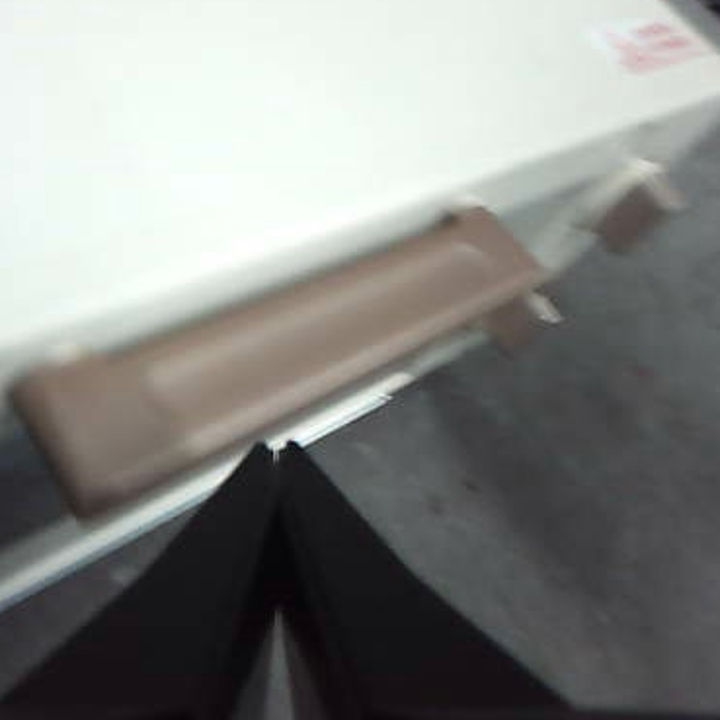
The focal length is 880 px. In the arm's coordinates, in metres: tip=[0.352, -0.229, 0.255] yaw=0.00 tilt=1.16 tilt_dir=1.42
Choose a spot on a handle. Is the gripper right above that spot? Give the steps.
Handle: pixel (283, 350)
Going straight down, the gripper lands at: (237, 540)
Gap right in the image ≈ 0.012 m
Gap up in the image ≈ 0.048 m
Image right, in the arm's axes = (cos(yaw), sin(yaw)) = (cos(0.00), sin(0.00)) = (1.000, 0.000)
Image up, in the arm's axes = (-sin(yaw), cos(yaw)) = (0.000, 1.000)
Move = gap right * image right + gap up * image up = 0.012 * (1.000, 0.000) + 0.048 * (0.000, 1.000) = (0.012, 0.048) m
Target = tip + move = (0.352, -0.229) + (0.012, 0.048) = (0.364, -0.181) m
Length of the move = sqrt(0.012^2 + 0.048^2) = 0.049 m
Lined up (within 0.02 m)? 0.049 >= 0.02, so no
